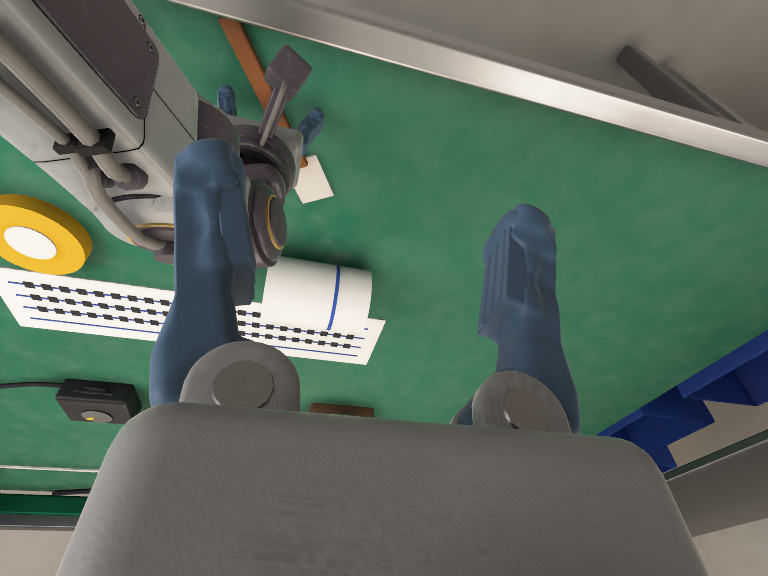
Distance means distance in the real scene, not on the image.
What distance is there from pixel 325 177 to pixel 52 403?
0.872 metres

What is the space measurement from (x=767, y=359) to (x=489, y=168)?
1233 millimetres

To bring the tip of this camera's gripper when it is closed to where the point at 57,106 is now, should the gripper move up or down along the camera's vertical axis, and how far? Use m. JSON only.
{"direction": "up", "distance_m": 0.033}

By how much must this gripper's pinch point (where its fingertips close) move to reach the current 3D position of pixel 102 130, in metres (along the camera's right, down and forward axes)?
(-0.100, -0.032, 0.028)

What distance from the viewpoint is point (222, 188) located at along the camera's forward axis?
9.4cm

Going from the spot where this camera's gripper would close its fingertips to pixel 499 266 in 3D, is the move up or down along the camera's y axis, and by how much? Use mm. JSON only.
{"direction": "down", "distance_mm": 19}

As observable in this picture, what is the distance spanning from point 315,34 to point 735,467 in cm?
111.2

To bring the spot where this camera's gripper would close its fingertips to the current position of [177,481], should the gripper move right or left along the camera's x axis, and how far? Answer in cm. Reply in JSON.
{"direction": "left", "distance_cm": 1.8}

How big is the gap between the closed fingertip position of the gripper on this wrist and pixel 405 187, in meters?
0.400

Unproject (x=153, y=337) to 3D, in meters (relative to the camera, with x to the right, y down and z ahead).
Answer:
(-0.410, 0.088, 0.721)

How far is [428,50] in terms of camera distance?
36.1cm

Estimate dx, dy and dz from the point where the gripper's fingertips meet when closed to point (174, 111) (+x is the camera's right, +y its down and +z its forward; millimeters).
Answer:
(-91, -54, 61)

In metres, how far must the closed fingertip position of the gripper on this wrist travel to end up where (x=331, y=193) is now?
0.402

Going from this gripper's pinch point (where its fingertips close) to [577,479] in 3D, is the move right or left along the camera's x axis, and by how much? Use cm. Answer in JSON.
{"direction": "right", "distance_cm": 2.7}

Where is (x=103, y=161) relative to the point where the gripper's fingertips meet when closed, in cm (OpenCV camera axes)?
(-10.3, -2.2, 3.1)

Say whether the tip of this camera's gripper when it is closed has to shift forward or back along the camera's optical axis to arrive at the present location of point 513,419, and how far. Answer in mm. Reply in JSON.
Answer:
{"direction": "back", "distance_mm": 48}

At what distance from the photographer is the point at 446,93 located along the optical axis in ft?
1.384

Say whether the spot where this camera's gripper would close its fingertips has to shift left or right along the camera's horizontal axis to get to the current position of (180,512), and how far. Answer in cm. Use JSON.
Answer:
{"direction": "left", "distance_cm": 1.7}

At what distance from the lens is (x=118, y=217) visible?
179 millimetres

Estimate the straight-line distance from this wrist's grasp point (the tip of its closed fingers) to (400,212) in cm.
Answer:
42.2
